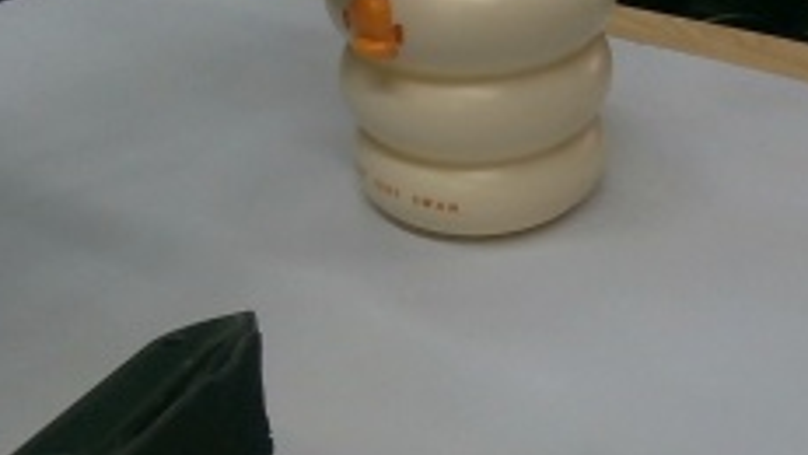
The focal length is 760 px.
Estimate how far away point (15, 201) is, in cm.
32.1
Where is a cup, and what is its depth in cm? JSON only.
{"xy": [473, 61], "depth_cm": 23.9}
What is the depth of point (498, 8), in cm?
23.2
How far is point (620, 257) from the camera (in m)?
0.281
